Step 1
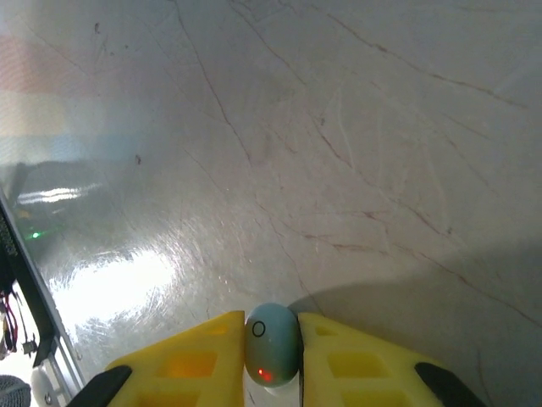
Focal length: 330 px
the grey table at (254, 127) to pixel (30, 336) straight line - 29.1 cm
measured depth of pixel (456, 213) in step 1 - 6.6 cm
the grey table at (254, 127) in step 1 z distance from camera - 9.5 cm
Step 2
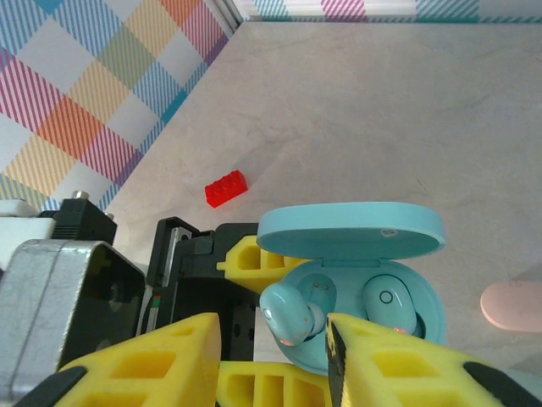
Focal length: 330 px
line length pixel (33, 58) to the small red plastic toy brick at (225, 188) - 39.2 cm
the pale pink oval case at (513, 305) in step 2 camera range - 28.2 cm
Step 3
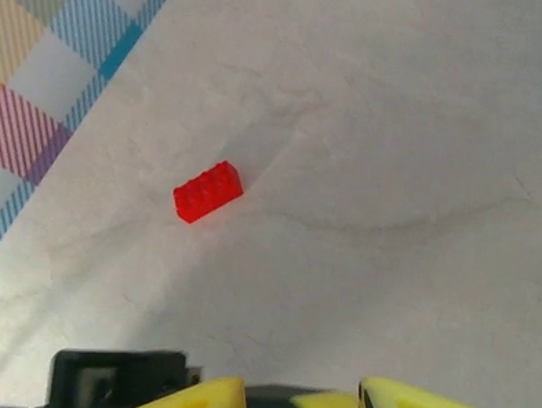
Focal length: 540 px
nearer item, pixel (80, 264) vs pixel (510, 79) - Pixel (510, 79)
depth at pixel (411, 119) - 45.8 cm
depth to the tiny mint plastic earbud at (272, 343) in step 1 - 8.3 cm
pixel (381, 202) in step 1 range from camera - 7.5 cm
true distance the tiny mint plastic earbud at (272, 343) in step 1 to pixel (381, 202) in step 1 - 4.3 cm
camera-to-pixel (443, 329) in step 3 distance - 37.3 cm
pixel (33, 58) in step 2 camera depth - 54.5 cm
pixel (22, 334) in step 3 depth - 57.5 cm
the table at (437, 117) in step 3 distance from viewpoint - 44.7 cm
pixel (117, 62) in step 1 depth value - 13.5 cm
